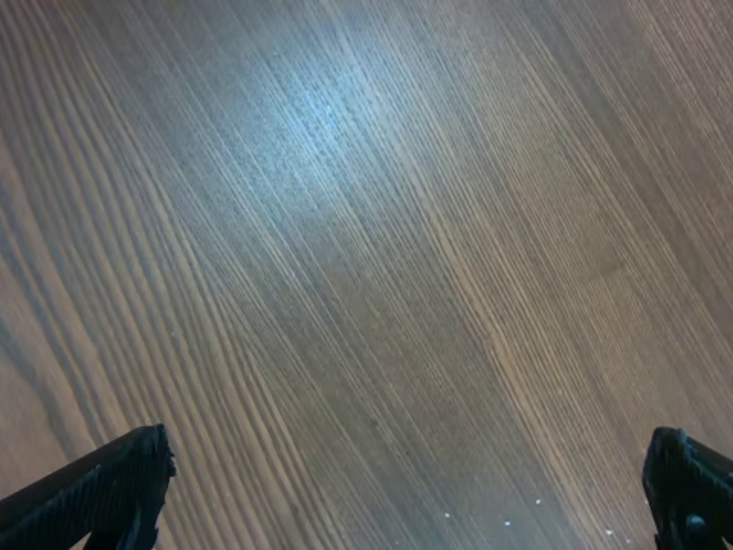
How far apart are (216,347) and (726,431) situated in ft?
1.03

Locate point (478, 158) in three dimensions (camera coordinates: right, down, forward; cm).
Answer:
(6.8, -7.1, 29.5)

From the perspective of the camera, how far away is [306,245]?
0.29 metres

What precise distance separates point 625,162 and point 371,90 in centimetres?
16.3

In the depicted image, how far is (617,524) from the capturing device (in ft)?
0.94

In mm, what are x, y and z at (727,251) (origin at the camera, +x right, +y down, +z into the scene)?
(230, -15, 294)

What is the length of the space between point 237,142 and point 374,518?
0.23 m

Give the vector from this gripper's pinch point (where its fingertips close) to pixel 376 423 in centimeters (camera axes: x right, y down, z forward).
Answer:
(-0.1, 5.2, 19.3)

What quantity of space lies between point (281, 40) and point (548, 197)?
0.18 metres

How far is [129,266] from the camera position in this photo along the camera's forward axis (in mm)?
289

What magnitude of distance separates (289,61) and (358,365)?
0.18 m

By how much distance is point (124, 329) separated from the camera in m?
0.29

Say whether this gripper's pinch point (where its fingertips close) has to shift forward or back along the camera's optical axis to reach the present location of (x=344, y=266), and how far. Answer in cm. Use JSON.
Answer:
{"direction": "forward", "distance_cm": 19.6}

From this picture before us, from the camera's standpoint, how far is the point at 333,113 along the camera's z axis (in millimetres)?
295

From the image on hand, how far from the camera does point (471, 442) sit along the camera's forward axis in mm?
288

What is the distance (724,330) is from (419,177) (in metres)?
0.21

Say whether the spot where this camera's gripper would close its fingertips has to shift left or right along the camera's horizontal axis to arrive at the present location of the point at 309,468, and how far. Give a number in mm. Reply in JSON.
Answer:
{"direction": "left", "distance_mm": 40}

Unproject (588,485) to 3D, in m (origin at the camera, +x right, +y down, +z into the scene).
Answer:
(0.134, 0.127, 0.288)

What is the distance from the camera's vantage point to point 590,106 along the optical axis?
0.30m

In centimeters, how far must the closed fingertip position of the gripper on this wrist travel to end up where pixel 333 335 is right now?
19.6

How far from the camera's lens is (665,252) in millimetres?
294

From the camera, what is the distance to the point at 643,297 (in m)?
0.29
